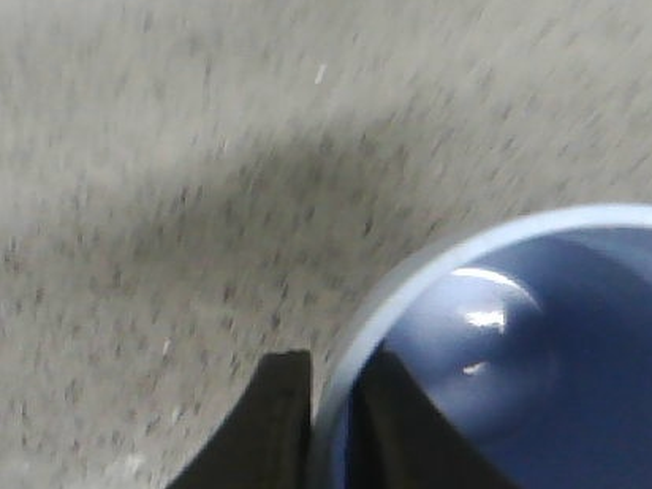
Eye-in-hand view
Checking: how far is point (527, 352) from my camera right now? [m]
around 0.190 m
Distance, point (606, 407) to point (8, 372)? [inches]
around 7.1 in
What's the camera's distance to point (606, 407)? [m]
around 0.169 m
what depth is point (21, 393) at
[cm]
around 24.8 cm
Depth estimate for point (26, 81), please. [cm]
around 25.6 cm
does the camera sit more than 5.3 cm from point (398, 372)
yes
